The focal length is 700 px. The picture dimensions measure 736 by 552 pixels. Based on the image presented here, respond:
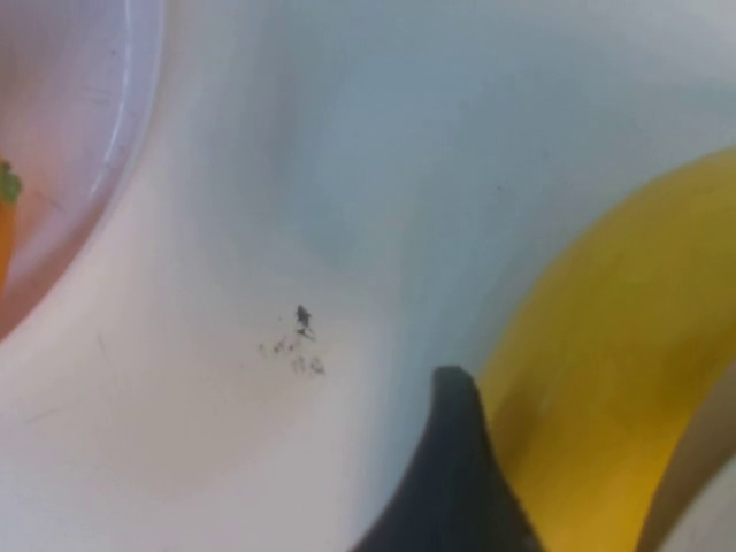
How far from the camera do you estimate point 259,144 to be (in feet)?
0.553

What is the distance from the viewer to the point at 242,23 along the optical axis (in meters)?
0.170

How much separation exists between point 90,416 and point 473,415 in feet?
0.356

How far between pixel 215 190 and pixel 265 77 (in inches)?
1.18

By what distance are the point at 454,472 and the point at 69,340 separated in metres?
0.117

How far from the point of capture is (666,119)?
172mm

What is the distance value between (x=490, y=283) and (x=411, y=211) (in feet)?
0.085

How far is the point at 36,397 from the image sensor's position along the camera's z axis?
0.544 feet

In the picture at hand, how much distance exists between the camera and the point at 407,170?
0.556 feet

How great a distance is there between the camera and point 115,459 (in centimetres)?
16.9

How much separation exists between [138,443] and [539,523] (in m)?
0.094

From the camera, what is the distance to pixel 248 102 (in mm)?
169

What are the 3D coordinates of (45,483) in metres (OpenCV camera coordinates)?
(-0.077, 0.046, 0.169)

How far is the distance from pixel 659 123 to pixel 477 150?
0.147ft

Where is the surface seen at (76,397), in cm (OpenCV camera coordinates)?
(-6.8, 2.5, 16.6)

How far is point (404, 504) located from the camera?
7.3cm

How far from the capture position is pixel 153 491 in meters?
0.168

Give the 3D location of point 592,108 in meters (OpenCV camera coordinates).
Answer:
(0.055, -0.045, 0.172)
